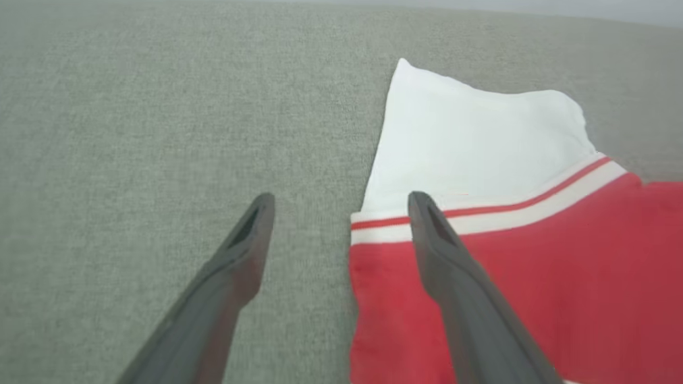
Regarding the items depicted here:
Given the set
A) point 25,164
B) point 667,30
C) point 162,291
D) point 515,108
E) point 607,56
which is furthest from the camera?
point 667,30

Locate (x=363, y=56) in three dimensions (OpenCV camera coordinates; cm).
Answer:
(1.5, -9.2, 22.1)

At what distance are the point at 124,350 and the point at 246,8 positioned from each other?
0.779ft

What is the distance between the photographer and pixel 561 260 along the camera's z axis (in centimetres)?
15.7

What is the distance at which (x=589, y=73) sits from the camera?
0.796ft

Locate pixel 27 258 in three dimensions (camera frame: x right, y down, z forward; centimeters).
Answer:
(-13.8, 2.9, 13.6)

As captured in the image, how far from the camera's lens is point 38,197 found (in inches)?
5.88

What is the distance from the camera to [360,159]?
17.6 centimetres

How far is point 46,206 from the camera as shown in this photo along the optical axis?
0.148 metres

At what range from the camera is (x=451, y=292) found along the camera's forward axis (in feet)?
0.243

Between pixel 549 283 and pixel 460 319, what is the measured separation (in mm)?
112

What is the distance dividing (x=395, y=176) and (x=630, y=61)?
25.0 cm

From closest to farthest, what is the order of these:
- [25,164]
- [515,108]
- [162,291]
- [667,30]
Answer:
[162,291] → [25,164] → [515,108] → [667,30]

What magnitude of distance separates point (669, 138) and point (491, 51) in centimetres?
13.5

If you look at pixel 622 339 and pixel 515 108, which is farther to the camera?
pixel 515 108

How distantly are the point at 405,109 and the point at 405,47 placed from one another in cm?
6.5

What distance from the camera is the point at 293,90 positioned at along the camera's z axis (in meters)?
0.197

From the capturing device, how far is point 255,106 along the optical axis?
18.8cm

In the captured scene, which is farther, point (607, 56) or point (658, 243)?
point (607, 56)

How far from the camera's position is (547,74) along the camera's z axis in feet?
0.768

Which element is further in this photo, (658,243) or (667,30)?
(667,30)

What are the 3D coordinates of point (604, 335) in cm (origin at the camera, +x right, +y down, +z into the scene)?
(11.8, 6.4, 14.2)

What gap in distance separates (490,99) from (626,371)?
0.160 metres
